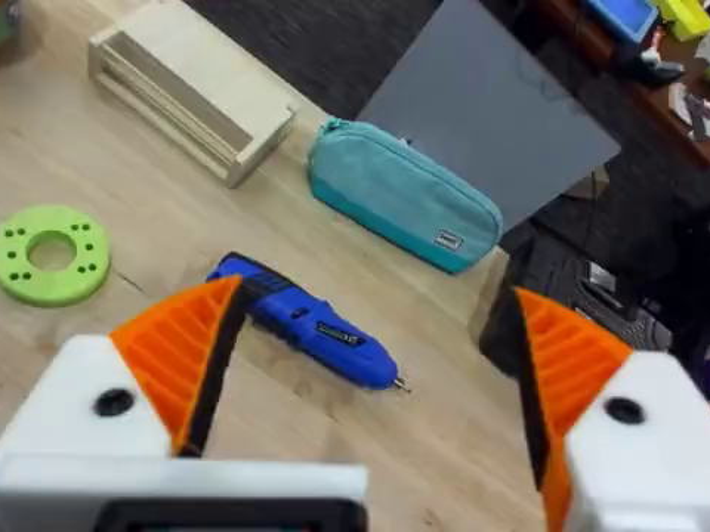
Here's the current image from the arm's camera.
the screwdriver at <306, 333> / the spot at <601, 325> distance (m):
0.364
the spot at <587, 104> vs the screwdriver at <306, 333> nearer:
screwdriver at <306, 333>
further back: the spot at <145, 61> or the spot at <601, 325>:
spot at <601, 325>
the spot at <383, 390> z-depth (m):
0.560
the spot at <56, 481> distance from viewpoint (m):
0.098
the spot at <56, 274>/the spot at <271, 198> farther from lens:
spot at <271, 198>
